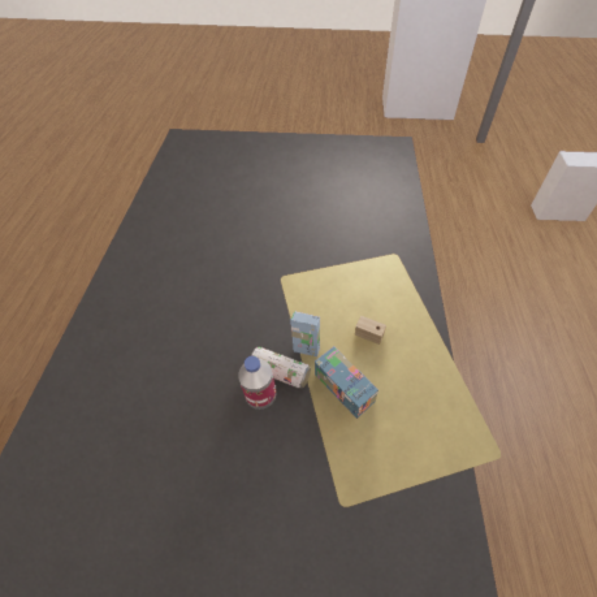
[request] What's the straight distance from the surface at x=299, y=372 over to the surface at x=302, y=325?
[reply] ~103 millimeters
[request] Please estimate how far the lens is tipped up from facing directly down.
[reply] ~37°
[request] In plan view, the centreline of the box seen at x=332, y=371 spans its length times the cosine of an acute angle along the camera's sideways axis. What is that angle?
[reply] ~51°
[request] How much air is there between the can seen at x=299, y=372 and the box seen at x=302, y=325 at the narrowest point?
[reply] ~35 millimeters
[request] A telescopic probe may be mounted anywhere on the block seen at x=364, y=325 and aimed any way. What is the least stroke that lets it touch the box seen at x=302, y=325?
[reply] ~94 millimeters
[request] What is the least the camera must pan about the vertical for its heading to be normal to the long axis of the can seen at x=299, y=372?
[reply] ~24°
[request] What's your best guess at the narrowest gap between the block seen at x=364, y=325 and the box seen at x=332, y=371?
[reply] ~88 millimeters
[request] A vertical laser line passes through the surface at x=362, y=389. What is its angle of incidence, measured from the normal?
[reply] ~0°
